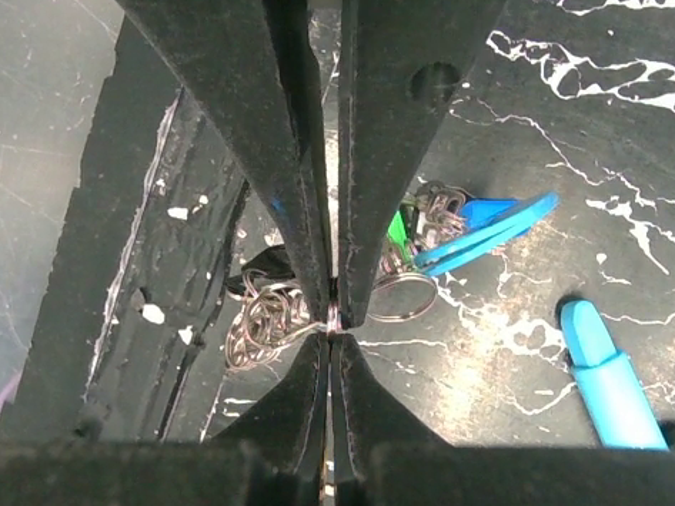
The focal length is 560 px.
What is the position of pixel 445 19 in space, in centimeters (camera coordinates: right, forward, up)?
(1.4, 7.2, 3.0)

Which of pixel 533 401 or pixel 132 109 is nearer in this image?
pixel 533 401

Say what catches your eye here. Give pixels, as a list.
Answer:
- keyring (256, 329)

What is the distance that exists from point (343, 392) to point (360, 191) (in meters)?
0.04

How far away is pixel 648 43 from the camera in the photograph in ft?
1.06

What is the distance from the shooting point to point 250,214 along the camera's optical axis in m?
0.39

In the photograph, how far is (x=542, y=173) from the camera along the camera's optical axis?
341 mm

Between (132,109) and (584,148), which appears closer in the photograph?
(584,148)

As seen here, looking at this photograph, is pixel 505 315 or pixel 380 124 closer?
pixel 380 124

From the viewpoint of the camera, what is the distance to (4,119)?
40.8cm

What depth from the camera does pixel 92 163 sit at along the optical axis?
15.62 inches

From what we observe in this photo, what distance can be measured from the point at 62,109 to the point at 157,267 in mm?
131

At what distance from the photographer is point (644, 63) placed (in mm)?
325

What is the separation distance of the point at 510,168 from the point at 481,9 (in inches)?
11.33

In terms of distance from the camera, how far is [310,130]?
0.340 ft

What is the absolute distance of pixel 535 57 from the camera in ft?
1.10

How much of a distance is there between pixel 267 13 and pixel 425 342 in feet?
1.02

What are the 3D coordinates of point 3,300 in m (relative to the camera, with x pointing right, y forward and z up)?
(-0.254, 0.421, -0.036)
